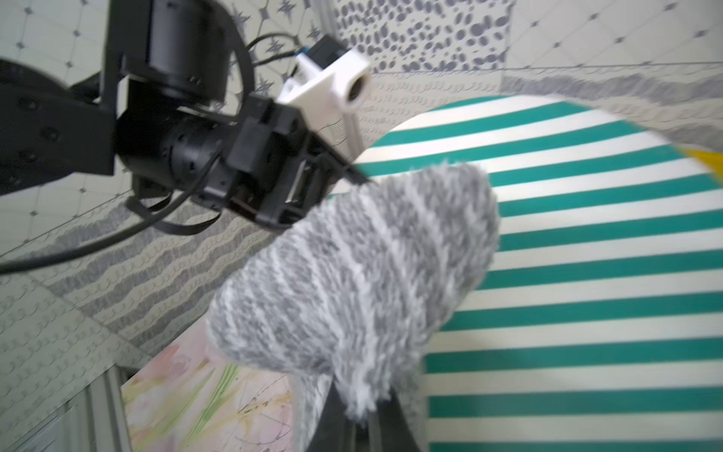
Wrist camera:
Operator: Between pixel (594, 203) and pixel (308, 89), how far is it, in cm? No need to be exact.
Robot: 19 cm
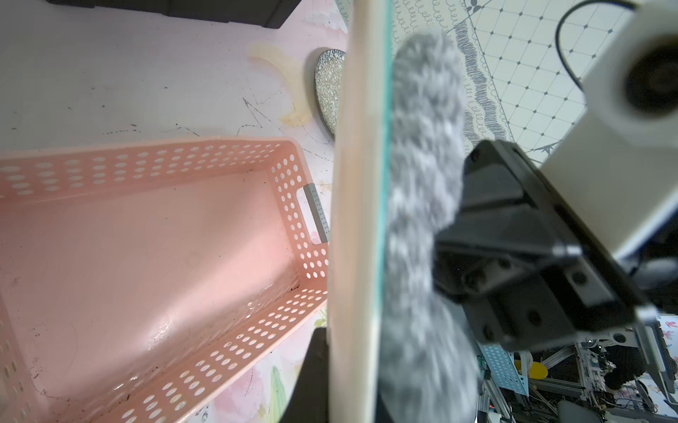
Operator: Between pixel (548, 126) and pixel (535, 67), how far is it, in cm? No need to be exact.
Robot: 13 cm
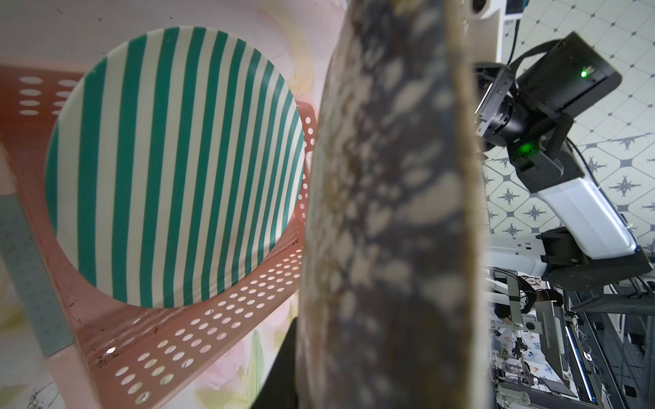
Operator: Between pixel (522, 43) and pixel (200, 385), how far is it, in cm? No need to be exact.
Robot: 86 cm
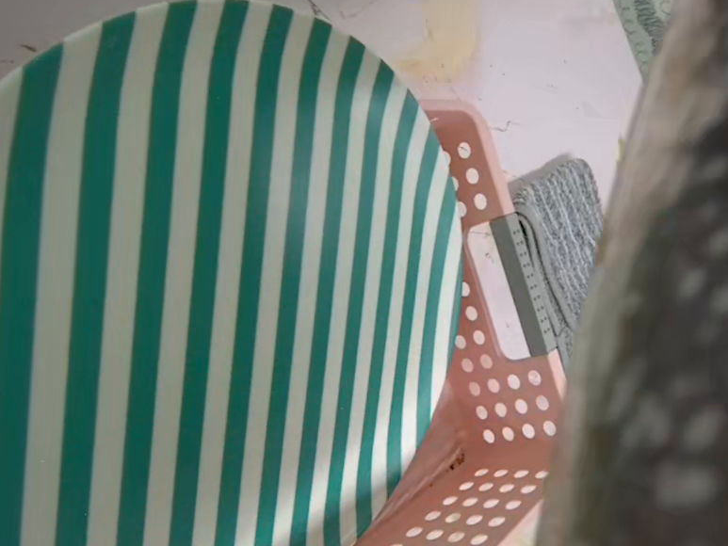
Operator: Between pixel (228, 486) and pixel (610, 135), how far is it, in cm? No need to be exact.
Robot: 46 cm
